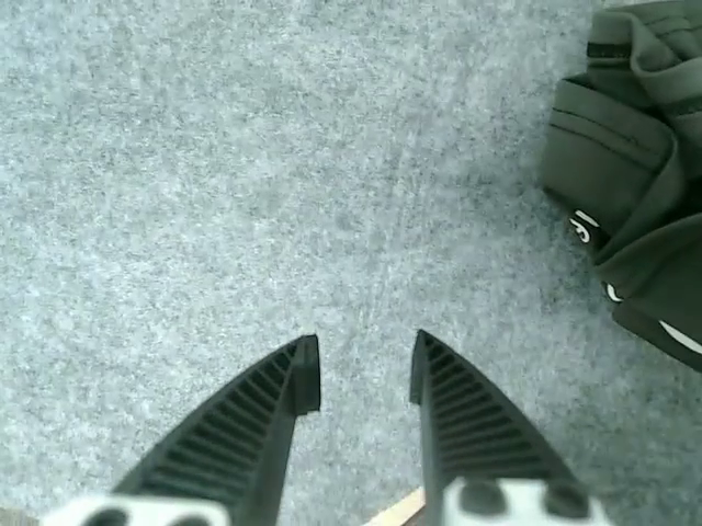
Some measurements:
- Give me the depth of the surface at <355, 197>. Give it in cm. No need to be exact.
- 19 cm
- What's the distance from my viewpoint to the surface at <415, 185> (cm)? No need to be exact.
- 19 cm
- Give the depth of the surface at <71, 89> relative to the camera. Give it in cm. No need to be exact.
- 19 cm
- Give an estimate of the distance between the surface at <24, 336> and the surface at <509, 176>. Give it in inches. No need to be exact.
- 8 in
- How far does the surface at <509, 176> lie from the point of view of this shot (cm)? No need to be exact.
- 19 cm
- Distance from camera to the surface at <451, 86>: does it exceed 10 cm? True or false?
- True
